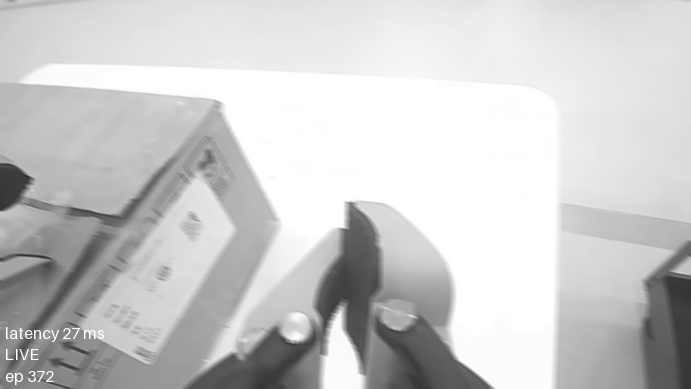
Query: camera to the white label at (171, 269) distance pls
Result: 27.1 centimetres
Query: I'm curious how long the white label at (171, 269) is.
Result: 12.8 centimetres
